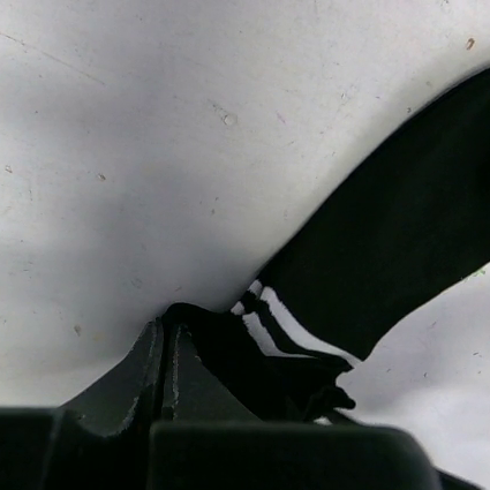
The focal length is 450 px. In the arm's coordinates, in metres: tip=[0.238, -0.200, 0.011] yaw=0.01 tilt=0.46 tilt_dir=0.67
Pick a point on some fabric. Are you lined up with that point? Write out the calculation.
Fabric: pixel (462, 179)
Spot straight below the gripper: (165, 323)
Gap right in the picture ≈ 0.104 m
Gap up in the picture ≈ 0.041 m
Picture right, in the arm's axes = (cos(yaw), sin(yaw)) = (cos(0.01), sin(0.01)) = (1.000, 0.010)
Picture up, in the arm's axes = (-sin(yaw), cos(yaw)) = (-0.010, 1.000)
Move = gap right · picture right + gap up · picture up = 0.104 · (1.000, 0.010) + 0.041 · (-0.010, 1.000) = (0.104, 0.042) m
Goal = tip + move = (0.238, -0.200) + (0.104, 0.042) = (0.342, -0.158) m
Length of the move = √(0.104² + 0.042²) = 0.112 m
Lined up (within 0.02 m)? 0.112 ≥ 0.02, so no
